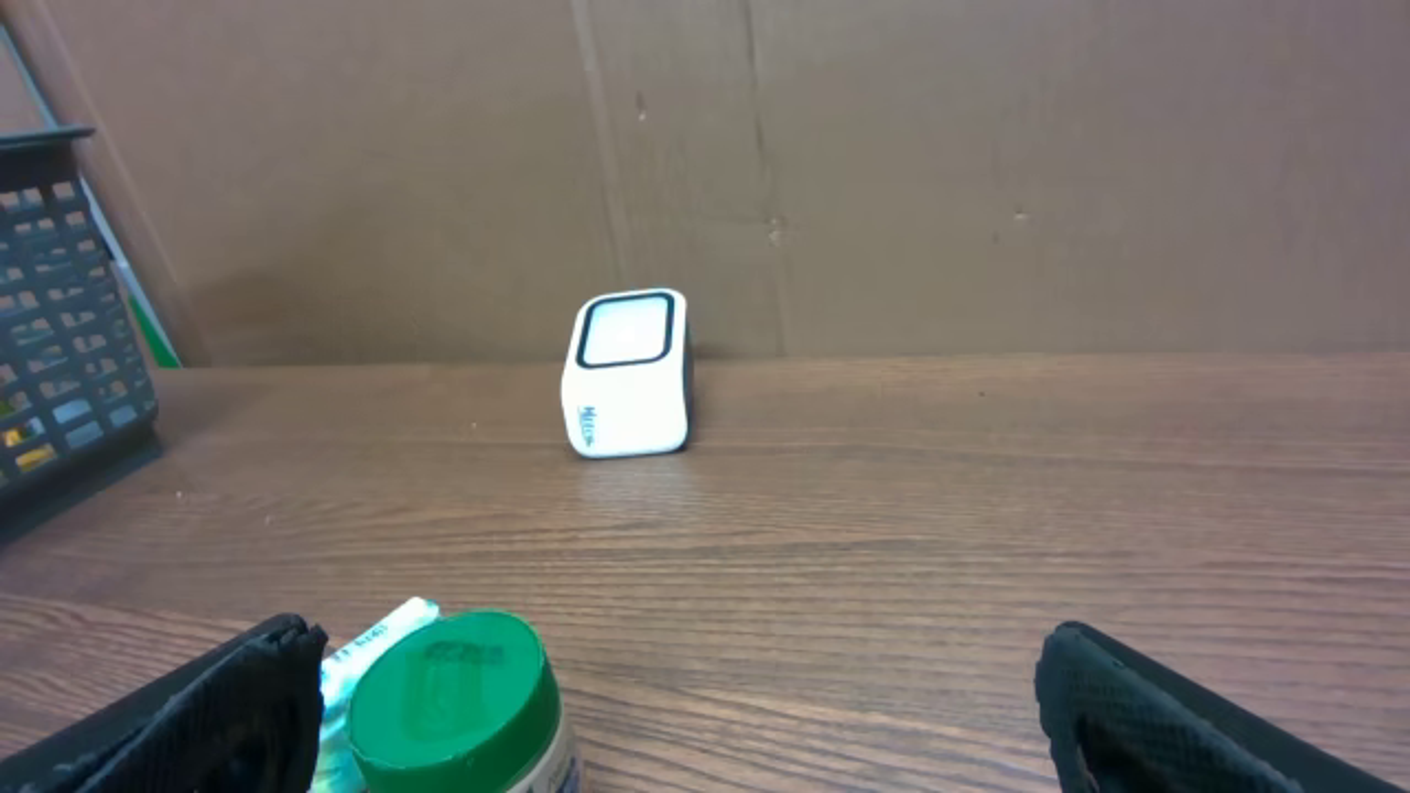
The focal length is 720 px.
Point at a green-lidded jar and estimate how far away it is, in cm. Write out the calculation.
Position in the image: (457, 725)
Endpoints: (351, 701), (560, 701)
Apparent size = 560 - 351 = 209 px
True size ≈ 6.8 cm
Depth = focal length · true size / apparent size = 720 · 6.8 / 209 = 23.4 cm
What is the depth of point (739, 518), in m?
0.44
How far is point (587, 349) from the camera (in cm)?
53.8
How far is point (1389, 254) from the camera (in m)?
0.48
